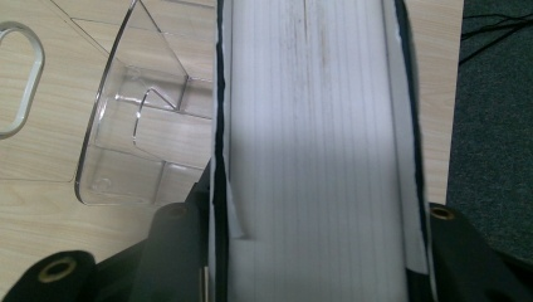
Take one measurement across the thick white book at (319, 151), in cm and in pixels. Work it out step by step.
True size ≈ 5.0 cm
Endpoints: (214, 151), (420, 151)
Size in pixels = 420 − 214 = 206 px
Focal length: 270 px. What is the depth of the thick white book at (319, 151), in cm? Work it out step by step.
Distance = focal length × true size / size in pixels = 270 × 5.0 / 206 = 6.6 cm
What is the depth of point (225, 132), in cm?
6.9
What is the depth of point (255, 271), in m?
0.065
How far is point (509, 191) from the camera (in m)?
0.941
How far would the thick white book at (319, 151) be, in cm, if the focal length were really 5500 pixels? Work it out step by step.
Distance = focal length × true size / size in pixels = 5500 × 5.0 / 206 = 133.5 cm
